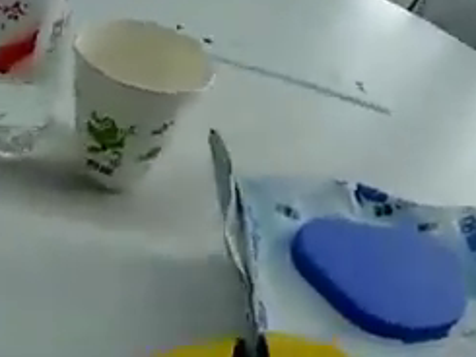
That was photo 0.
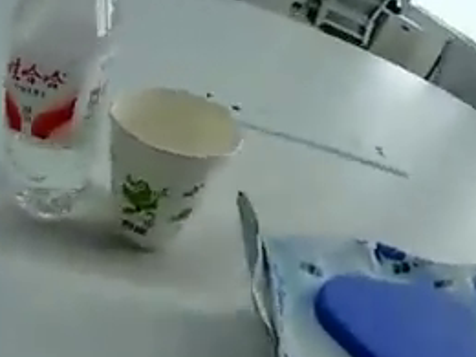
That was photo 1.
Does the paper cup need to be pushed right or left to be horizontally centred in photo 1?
right

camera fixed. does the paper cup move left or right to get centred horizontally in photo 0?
right

